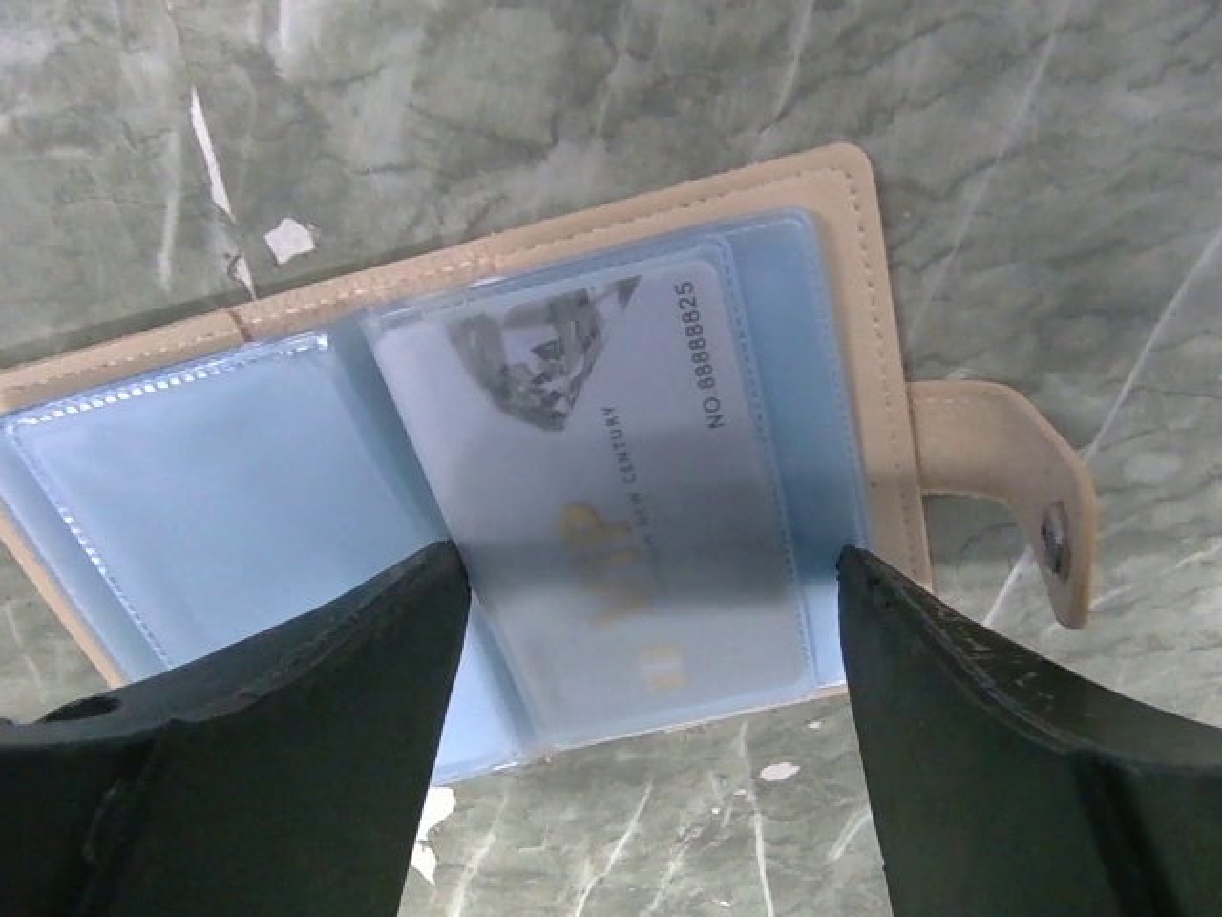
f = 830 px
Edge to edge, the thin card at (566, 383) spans 57 mm.
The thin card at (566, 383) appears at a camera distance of 136 mm.
